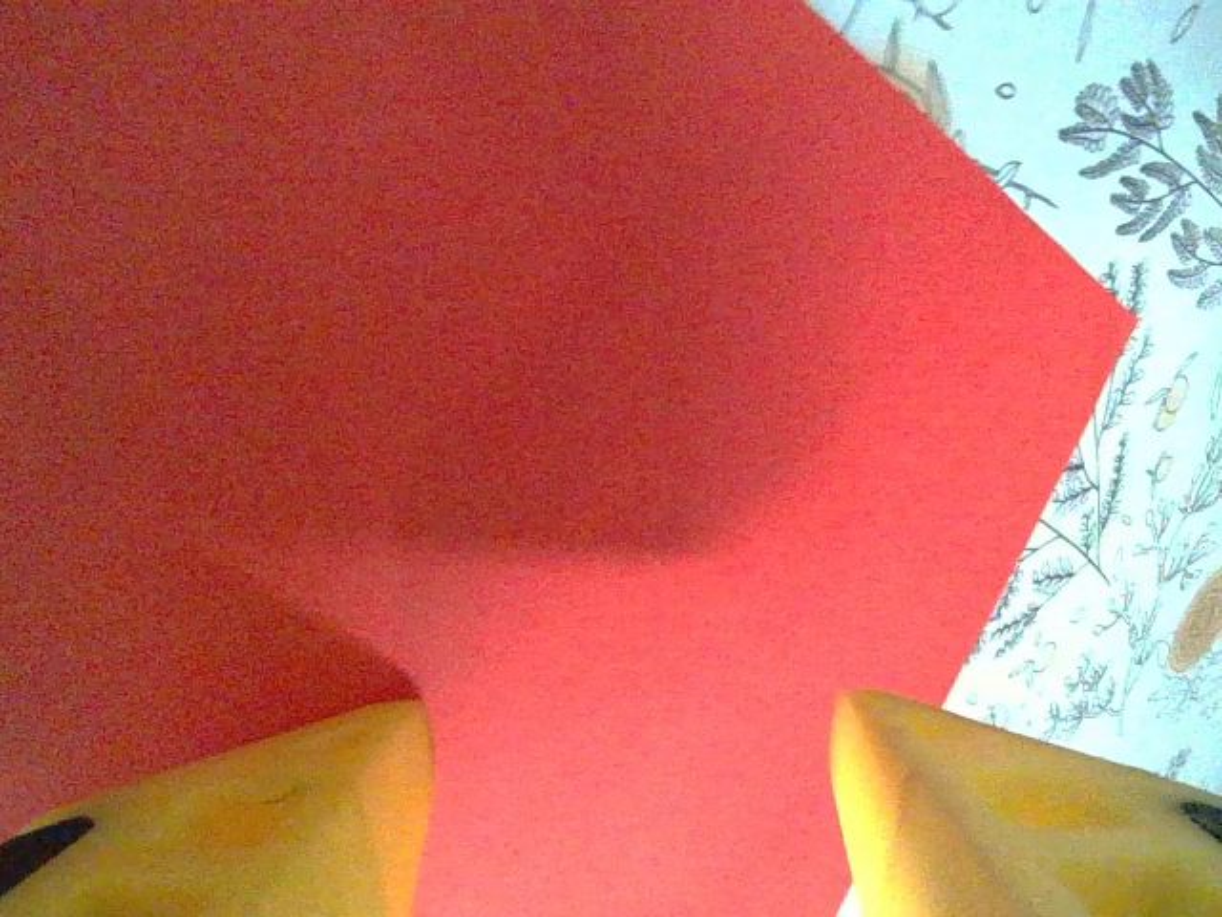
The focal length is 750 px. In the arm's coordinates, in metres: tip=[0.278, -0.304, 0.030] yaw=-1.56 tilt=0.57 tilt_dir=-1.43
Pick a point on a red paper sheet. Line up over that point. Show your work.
Red paper sheet: pixel (587, 354)
Spot straight below the gripper: (578, 675)
Gap right in the image ≈ 0.002 m
Gap up in the image ≈ 0.046 m
Image right, in the arm's axes = (cos(yaw), sin(yaw)) = (cos(-1.56), sin(-1.56)) = (0.011, -1.000)
Image up, in the arm's axes = (-sin(yaw), cos(yaw)) = (1.000, 0.011)
Move = gap right × image right + gap up × image up = 0.002 × (0.011, -1.000) + 0.046 × (1.000, 0.011) = (0.046, -0.001) m
Target = tip + move = (0.278, -0.304) + (0.046, -0.001) = (0.324, -0.305) m
Length of the move = √(0.046² + (-0.001)²) = 0.046 m
Lined up before moving (within 0.02 m)? 0.046 ≥ 0.02, so no
